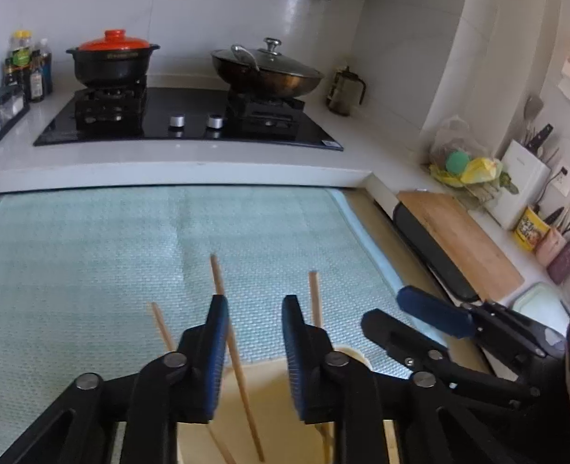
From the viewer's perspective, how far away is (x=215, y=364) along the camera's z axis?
0.273ft

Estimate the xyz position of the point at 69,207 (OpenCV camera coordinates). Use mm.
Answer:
(-375, -43, 408)

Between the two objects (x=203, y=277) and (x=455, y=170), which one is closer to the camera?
(x=203, y=277)

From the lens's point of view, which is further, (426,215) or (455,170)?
(455,170)

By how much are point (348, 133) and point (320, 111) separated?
0.588 ft

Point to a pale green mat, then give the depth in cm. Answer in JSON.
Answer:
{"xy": [114, 248], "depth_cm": 38.2}

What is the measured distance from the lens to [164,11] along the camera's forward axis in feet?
2.266

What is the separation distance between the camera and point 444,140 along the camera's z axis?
2.480ft

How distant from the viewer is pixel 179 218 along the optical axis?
471 mm

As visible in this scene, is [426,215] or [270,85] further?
[270,85]

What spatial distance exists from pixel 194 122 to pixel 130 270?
0.414 meters

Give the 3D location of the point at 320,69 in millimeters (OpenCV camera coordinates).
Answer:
(155, -647, 1030)

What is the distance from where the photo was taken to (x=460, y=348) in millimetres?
416

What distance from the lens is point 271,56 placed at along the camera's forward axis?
0.677 m

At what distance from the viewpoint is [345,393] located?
2.77 inches

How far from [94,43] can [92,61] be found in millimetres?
55

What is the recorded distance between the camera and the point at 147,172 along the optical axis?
485mm

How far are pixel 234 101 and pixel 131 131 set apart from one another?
34.1 centimetres
